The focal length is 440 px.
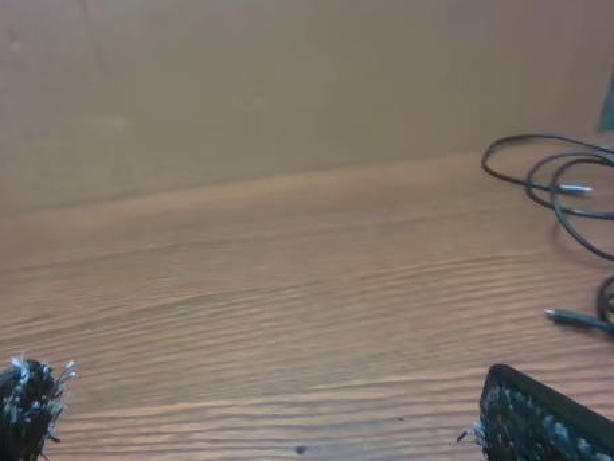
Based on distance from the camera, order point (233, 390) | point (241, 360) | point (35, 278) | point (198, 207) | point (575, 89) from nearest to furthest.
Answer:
point (233, 390) < point (241, 360) < point (35, 278) < point (198, 207) < point (575, 89)

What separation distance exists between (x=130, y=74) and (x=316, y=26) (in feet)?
0.808

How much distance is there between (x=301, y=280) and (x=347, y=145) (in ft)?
0.922

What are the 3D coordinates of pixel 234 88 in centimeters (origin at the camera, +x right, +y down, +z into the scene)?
(-9.7, -19.0, 57.1)

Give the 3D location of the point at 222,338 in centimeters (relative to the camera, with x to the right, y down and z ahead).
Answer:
(-7.0, 8.9, 35.7)

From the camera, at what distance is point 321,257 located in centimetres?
44.6

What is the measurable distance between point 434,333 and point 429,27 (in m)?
0.410

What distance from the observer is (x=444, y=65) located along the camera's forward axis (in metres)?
0.593

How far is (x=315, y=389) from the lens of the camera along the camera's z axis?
0.308 metres

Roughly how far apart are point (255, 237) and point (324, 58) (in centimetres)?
25.7

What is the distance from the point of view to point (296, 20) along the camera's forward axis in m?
0.541

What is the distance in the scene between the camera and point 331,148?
2.066 feet

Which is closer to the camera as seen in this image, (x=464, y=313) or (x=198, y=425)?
(x=198, y=425)

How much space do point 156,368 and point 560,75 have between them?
0.635 m

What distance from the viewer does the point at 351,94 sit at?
0.597 m

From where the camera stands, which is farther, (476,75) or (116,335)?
(476,75)

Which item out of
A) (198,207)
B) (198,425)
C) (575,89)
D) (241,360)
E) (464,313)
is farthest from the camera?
(575,89)

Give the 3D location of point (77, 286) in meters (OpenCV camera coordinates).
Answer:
(-0.240, 0.059, 0.436)

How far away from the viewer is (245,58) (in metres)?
0.554

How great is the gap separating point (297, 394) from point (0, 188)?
1.811 feet

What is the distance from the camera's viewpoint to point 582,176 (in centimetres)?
54.7

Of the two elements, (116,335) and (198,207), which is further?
(198,207)

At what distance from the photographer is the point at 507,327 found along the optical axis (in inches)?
13.65
